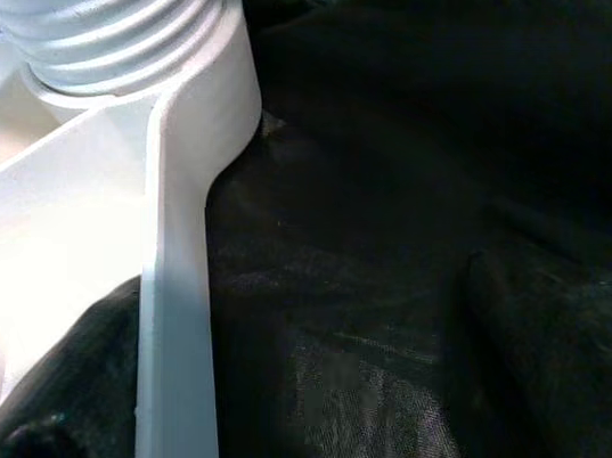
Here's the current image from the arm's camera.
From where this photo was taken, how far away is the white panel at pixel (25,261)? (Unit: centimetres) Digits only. 12.3
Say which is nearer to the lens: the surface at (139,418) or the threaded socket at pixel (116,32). surface at (139,418)
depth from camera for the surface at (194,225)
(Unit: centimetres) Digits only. 10.8
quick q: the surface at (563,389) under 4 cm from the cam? No
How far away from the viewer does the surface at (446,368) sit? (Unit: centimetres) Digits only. 9.7
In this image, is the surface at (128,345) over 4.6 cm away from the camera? Yes
